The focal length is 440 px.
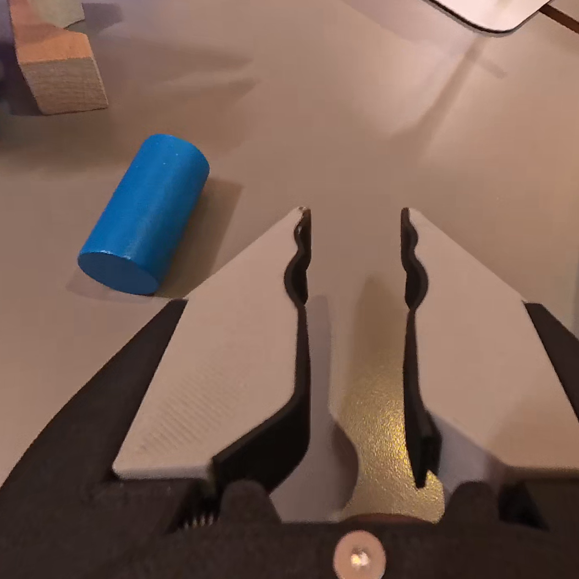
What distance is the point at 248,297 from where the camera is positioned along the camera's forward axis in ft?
0.321

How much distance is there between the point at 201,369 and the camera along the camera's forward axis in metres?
0.083

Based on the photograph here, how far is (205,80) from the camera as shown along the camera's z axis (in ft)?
0.821

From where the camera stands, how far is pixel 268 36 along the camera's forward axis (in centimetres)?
27.4

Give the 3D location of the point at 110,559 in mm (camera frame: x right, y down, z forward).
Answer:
(-20, 32, 60)

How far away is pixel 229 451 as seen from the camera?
0.069 meters

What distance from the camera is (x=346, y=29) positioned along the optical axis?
0.287m

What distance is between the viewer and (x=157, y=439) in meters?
0.072

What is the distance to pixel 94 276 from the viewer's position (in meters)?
0.182

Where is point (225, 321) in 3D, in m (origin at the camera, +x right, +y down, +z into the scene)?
(-0.012, 0.006, 0.092)

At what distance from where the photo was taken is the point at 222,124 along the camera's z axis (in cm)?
23.6

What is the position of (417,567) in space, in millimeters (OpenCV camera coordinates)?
(15, 31, 50)
